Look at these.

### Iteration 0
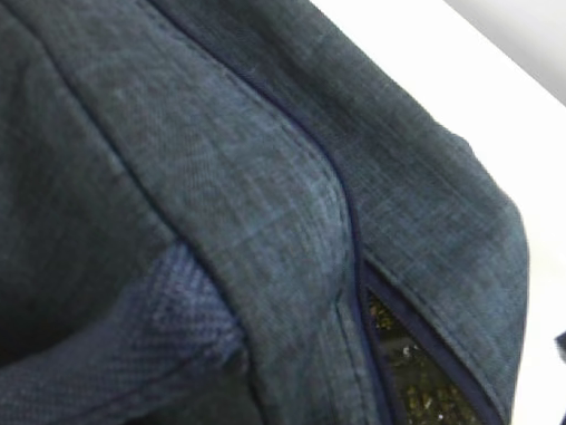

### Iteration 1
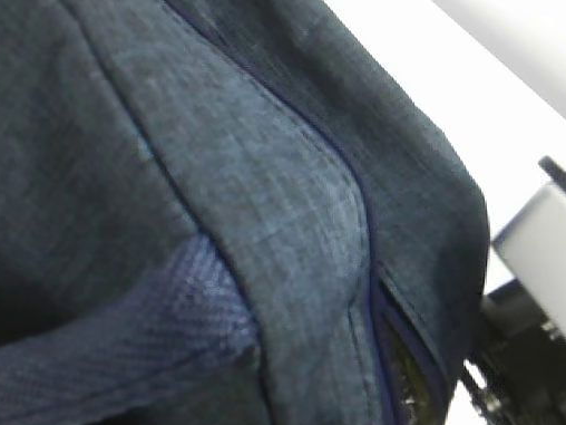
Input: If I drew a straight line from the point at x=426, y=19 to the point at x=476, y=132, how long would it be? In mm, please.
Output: 99 mm
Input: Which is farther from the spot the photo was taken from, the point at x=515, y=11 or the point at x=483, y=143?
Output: the point at x=515, y=11
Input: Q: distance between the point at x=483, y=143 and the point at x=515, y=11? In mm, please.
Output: 157 mm
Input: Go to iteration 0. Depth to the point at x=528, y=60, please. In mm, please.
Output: 449 mm
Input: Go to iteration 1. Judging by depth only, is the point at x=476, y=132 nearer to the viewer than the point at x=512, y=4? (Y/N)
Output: Y
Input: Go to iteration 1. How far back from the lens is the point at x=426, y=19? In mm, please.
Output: 428 mm
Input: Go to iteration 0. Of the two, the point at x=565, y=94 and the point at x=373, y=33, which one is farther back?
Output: the point at x=565, y=94
